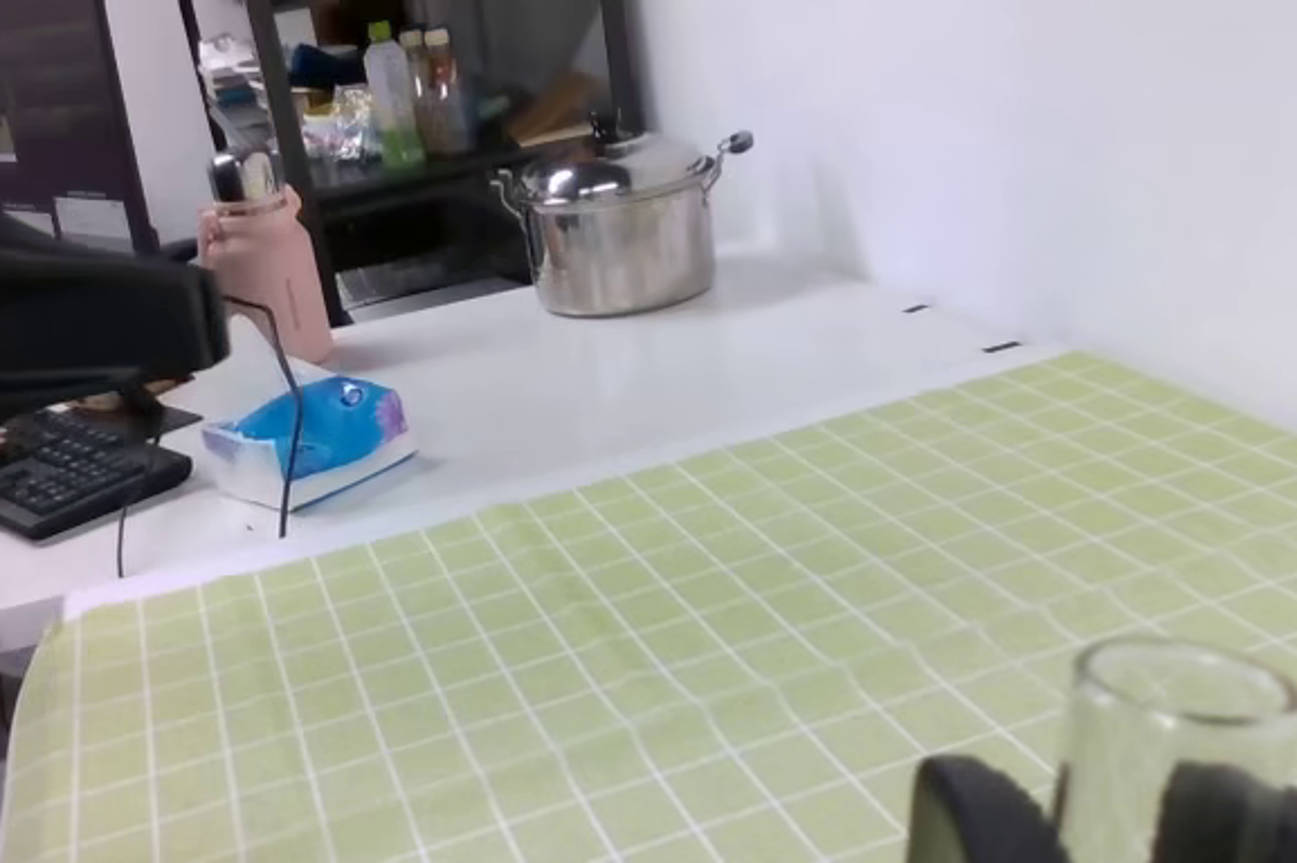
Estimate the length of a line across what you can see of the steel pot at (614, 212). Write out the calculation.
Actual span ~ 18.6 cm
Opposite edges: (623, 140), (623, 313)
Span in the image = 313 - 140 = 173 px
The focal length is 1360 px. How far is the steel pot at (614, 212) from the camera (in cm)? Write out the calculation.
Distance from the camera = focal length * actual span / span in the image = 1360 * 18.6 / 173 = 146.2 cm
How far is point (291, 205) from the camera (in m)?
1.426
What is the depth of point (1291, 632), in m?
0.699
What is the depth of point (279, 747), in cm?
73.4
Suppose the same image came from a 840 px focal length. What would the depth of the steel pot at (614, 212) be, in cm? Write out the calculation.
Distance from the camera = focal length * actual span / span in the image = 840 * 18.6 / 173 = 90.3 cm
